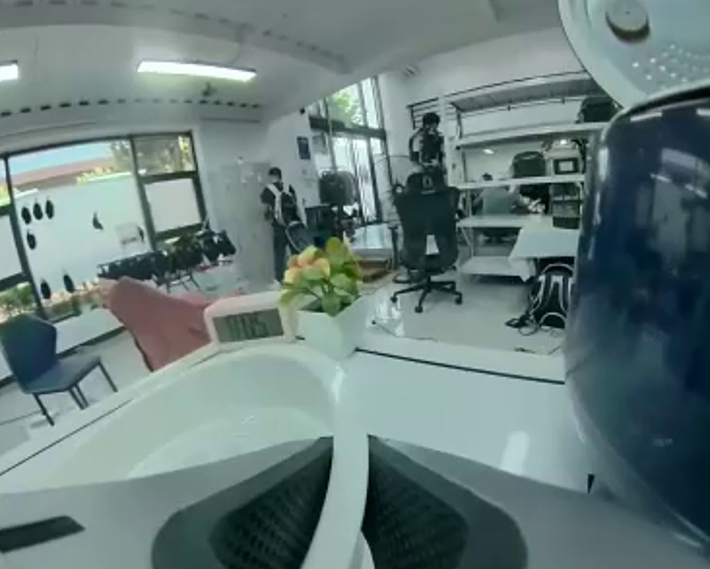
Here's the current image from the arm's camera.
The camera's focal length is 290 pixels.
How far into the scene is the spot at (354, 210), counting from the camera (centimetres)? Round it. 541 centimetres
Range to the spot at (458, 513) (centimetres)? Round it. 6 centimetres
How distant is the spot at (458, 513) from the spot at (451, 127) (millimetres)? 3363 millimetres
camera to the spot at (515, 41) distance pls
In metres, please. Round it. 3.42 metres
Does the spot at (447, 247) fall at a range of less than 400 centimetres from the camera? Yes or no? yes
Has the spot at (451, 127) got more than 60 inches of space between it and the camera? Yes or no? yes
